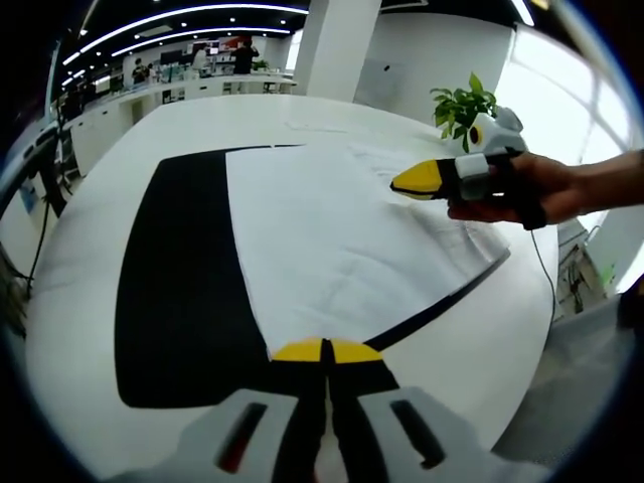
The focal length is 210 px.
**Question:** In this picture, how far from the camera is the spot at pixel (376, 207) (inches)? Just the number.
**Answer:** 9.0

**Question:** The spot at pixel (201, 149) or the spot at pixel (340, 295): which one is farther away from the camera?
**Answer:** spot at pixel (201, 149)

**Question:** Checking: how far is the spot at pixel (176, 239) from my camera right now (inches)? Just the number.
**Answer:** 6.0

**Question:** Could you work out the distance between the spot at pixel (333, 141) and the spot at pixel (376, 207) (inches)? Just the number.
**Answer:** 9.1

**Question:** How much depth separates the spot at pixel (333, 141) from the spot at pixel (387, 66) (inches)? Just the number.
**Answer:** 75.3

